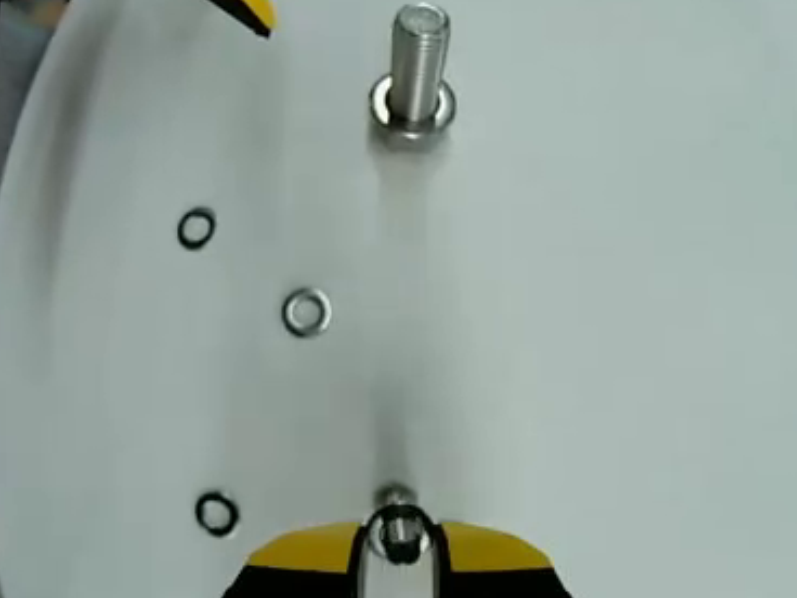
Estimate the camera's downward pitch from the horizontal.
Roughly 78°.
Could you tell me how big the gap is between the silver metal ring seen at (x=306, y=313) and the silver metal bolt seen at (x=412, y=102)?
Roughly 6.6 cm.
